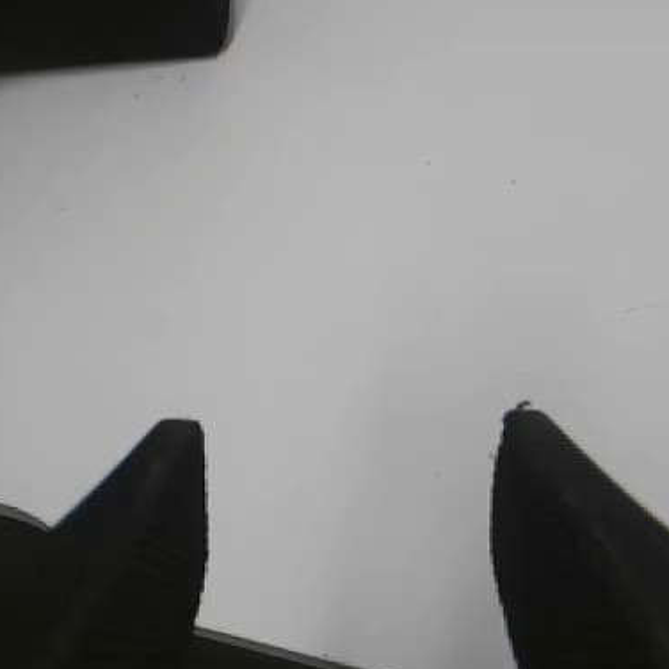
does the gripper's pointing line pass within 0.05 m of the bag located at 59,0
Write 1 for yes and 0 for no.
0

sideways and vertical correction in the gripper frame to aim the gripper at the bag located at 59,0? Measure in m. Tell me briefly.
Shift 0.115 m left and 0.038 m up.

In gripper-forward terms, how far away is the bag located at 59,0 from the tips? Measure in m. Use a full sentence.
In the pointing direction, the distance still to close between the jaws and the bag located at 59,0 is 0.281 m.

